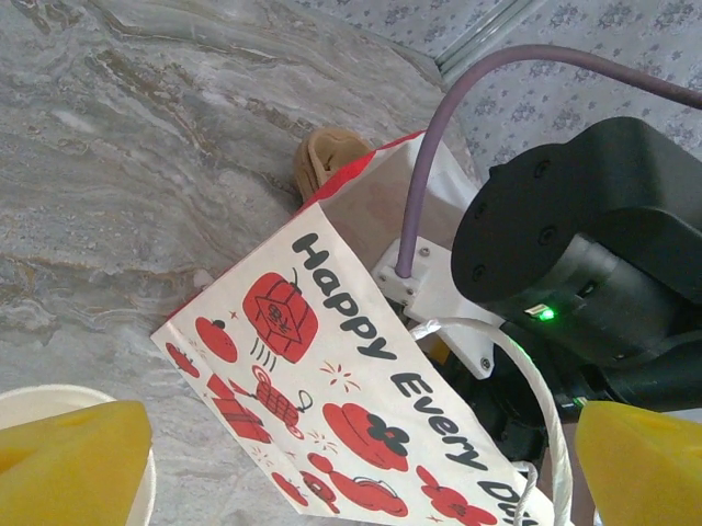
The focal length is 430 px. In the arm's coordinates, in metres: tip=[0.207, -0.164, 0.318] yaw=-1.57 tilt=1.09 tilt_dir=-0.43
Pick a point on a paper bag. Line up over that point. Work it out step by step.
Paper bag: pixel (293, 347)
Spot straight below the gripper: (95, 470)
Gap right in the image ≈ 0.056 m
Gap up in the image ≈ 0.060 m
Image right, in the arm's axes = (cos(yaw), sin(yaw)) = (cos(-1.57), sin(-1.57)) = (0.001, -1.000)
Image up, in the arm's axes = (-sin(yaw), cos(yaw)) = (1.000, 0.001)
Move = gap right × image right + gap up × image up = 0.056 × (0.001, -1.000) + 0.060 × (1.000, 0.001) = (0.060, -0.056) m
Goal = tip + move = (0.207, -0.164) + (0.060, -0.056) = (0.267, -0.220) m
Length of the move = √(0.060² + (-0.056)²) = 0.082 m
Already lined up (within 0.02 m)? 0.082 ≥ 0.02, so no
